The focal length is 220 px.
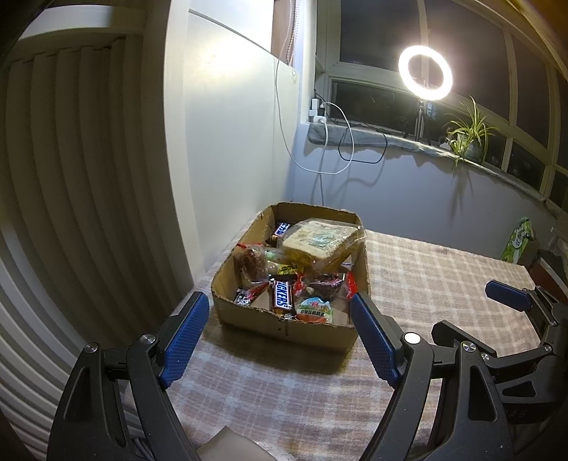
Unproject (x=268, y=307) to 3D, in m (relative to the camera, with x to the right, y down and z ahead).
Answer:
(-0.014, 0.091, 0.269)

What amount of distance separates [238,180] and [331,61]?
4.330 feet

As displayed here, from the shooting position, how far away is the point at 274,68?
0.426m

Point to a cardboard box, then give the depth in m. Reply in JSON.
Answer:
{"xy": [248, 321], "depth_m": 0.214}

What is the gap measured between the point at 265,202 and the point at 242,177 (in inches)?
6.74

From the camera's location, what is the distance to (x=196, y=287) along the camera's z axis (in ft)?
0.987

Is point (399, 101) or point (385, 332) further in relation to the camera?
point (399, 101)

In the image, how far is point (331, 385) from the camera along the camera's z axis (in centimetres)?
18.4

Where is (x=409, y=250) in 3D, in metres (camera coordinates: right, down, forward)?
(0.268, 0.031, 0.397)

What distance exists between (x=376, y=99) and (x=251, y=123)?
4.109 feet

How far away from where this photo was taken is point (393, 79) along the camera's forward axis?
3.385ft

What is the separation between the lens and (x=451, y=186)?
655mm

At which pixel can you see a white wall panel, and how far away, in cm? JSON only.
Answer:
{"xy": [227, 141], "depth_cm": 33.3}

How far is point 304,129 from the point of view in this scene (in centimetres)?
74.0

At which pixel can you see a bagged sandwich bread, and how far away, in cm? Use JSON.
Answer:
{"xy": [319, 239], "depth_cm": 31.4}

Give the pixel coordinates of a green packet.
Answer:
(516, 241)

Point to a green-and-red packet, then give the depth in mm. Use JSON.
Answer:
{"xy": [314, 312], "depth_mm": 236}

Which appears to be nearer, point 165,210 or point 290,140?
point 165,210

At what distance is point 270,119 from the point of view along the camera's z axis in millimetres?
487

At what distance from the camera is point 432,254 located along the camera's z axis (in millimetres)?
387

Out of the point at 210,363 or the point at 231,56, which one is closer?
the point at 210,363

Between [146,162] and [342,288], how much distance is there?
293 millimetres
